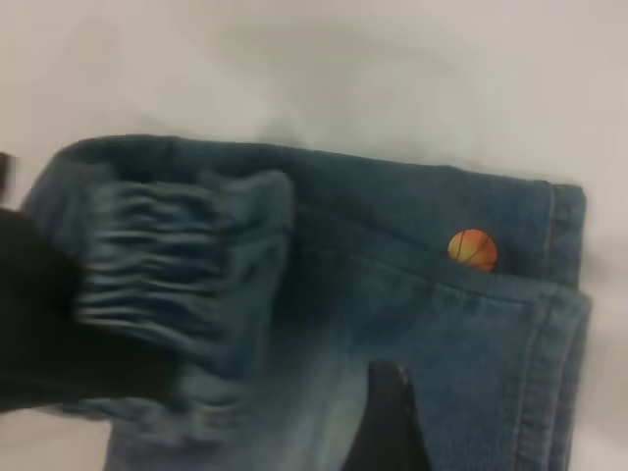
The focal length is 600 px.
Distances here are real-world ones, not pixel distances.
Input: Between the spot at pixel (75, 61) and the spot at pixel (459, 55), what's the distance?
Output: 286 millimetres
Input: Report the depth value at the spot at pixel (578, 216).
Output: 320 millimetres
Input: What's the camera's distance to the spot at pixel (459, 55)?
Output: 355 millimetres
